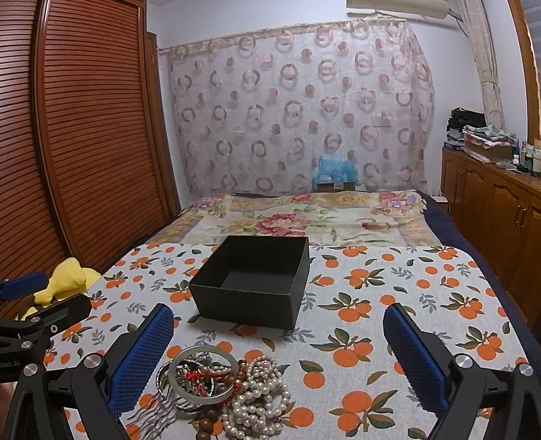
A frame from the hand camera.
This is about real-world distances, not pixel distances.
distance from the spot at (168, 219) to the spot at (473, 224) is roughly 2.04 metres
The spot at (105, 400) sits 0.05 metres from the camera.
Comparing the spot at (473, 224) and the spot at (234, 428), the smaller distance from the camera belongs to the spot at (234, 428).
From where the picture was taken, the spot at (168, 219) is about 1.48 metres away.
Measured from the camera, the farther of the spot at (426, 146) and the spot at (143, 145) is the spot at (426, 146).
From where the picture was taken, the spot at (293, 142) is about 2.12 metres away.
